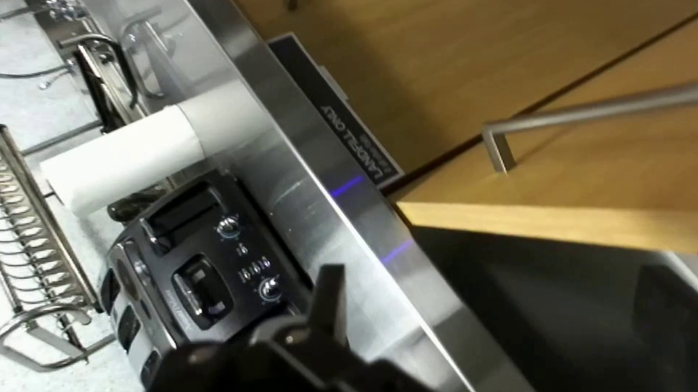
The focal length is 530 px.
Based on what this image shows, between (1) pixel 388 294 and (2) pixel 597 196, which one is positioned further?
(1) pixel 388 294

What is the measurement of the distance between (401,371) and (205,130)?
2.225 feet

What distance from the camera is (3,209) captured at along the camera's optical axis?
3.202ft

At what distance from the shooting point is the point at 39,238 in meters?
0.98

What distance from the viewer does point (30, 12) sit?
1389mm

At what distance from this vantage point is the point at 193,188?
0.66 meters

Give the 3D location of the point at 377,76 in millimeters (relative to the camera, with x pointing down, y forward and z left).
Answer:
(-111, 502, -27)

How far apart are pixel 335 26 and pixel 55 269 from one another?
2.303 feet

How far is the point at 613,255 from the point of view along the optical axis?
1.443 feet

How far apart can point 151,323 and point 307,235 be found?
0.765 ft

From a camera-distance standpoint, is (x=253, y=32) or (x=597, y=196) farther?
(x=253, y=32)

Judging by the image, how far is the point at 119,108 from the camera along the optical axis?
1.07 metres

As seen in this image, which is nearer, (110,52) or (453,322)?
(453,322)

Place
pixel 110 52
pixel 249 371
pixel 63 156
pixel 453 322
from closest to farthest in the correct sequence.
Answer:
1. pixel 249 371
2. pixel 453 322
3. pixel 63 156
4. pixel 110 52

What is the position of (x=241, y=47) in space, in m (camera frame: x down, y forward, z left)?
(-0.128, 0.478, 0.092)

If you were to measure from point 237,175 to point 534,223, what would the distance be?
47.6cm

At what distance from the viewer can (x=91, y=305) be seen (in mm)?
903

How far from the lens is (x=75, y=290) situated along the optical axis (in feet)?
3.03

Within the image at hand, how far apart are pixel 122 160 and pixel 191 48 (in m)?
0.28

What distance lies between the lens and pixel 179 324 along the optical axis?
600mm

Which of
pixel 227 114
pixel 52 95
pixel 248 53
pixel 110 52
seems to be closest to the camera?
pixel 248 53

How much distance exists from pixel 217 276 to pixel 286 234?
9.3cm

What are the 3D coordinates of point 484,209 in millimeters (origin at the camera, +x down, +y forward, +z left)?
(8, 312, -80)
